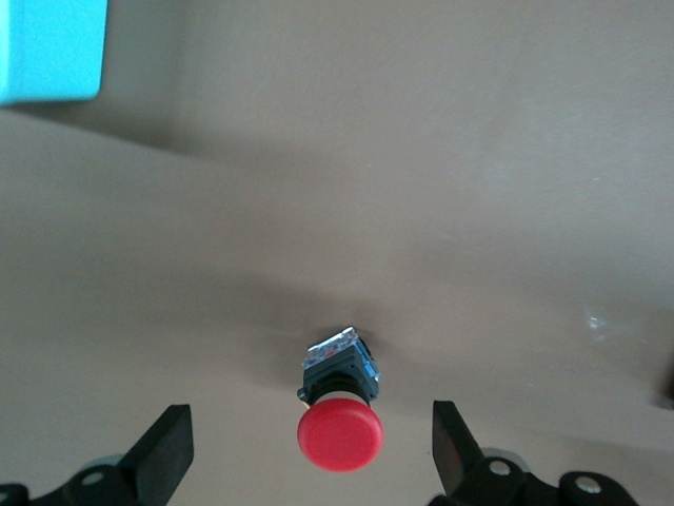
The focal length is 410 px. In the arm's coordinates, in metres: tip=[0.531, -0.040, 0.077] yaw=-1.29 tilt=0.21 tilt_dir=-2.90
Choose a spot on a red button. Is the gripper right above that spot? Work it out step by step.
Red button: pixel (340, 432)
Going straight down, the gripper lands at: (324, 317)
Offset right in the picture ~ 0.010 m
Offset up in the picture ~ -0.023 m
Picture right, in the arm's axes = (cos(yaw), sin(yaw)) = (cos(-1.29), sin(-1.29)) = (0.277, -0.961)
Picture up, in the arm's axes = (-sin(yaw), cos(yaw)) = (0.961, 0.277)
Move = offset right * picture right + offset up * picture up = 0.010 * (0.277, -0.961) + (-0.023) * (0.961, 0.277) = (-0.019, -0.016) m
New position = tip + move = (0.531, -0.040) + (-0.019, -0.016) = (0.512, -0.056) m
Length of the move = sqrt((-0.019)**2 + (-0.016)**2) = 0.025 m
Lined up (within 0.02 m)? 0.025 >= 0.02, so no
